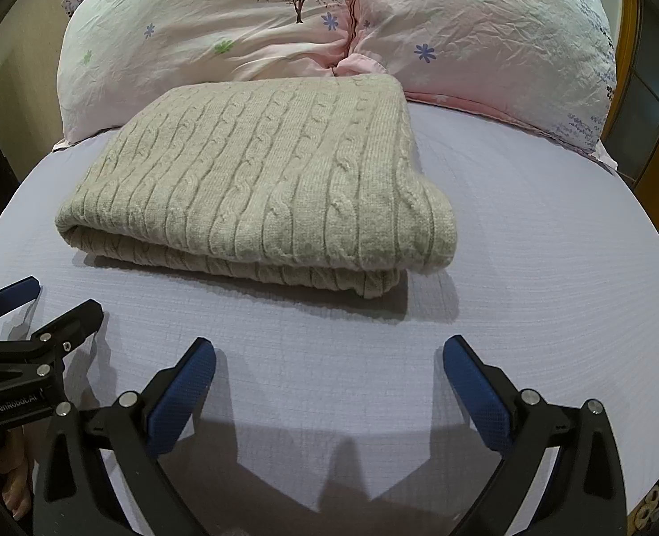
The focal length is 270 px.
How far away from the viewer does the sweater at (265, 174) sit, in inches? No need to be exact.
5 in.
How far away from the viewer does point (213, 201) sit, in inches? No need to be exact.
5 in.
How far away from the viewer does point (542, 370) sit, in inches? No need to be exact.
5 in.
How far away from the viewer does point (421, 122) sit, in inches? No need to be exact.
10 in.
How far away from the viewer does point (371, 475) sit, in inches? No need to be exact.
4 in.
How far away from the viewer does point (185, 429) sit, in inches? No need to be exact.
4 in.
